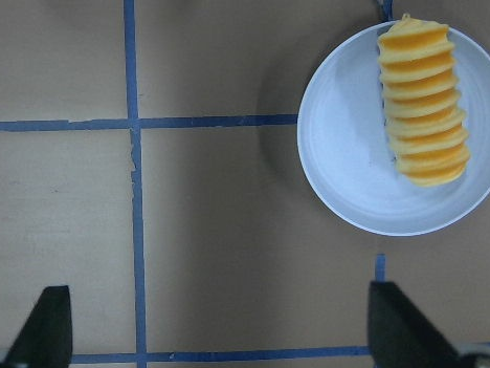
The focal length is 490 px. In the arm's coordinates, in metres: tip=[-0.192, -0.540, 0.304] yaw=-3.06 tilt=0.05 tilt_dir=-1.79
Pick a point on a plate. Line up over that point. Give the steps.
Plate: pixel (343, 149)
Spot straight below the gripper: (189, 158)
Error right in the image ≈ 0.150 m
Error up in the image ≈ 0.006 m
Image right, in the arm's axes = (cos(yaw), sin(yaw)) = (cos(-3.06), sin(-3.06)) = (-0.997, -0.082)
Image up, in the arm's axes = (-sin(yaw), cos(yaw)) = (0.082, -0.997)
Move = error right * image right + error up * image up = 0.150 * (-0.997, -0.082) + 0.006 * (0.082, -0.997) = (-0.149, -0.018) m
Target = tip + move = (-0.192, -0.540) + (-0.149, -0.018) = (-0.341, -0.558) m
Distance to move = sqrt((-0.149)^2 + (-0.018)^2) = 0.150 m
Already lined up (within 0.02 m)? 0.150 >= 0.02, so no
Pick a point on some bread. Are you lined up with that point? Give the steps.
Bread: pixel (422, 103)
Spot straight below the gripper: (189, 158)
Error right in the image ≈ 0.200 m
Error up in the image ≈ 0.051 m
Image right, in the arm's axes = (cos(yaw), sin(yaw)) = (cos(-3.06), sin(-3.06)) = (-0.997, -0.082)
Image up, in the arm's axes = (-sin(yaw), cos(yaw)) = (0.082, -0.997)
Move = error right * image right + error up * image up = 0.200 * (-0.997, -0.082) + 0.051 * (0.082, -0.997) = (-0.195, -0.067) m
Target = tip + move = (-0.192, -0.540) + (-0.195, -0.067) = (-0.387, -0.607) m
Distance to move = sqrt((-0.195)^2 + (-0.067)^2) = 0.206 m
Lined up (within 0.02 m)? 0.206 >= 0.02, so no
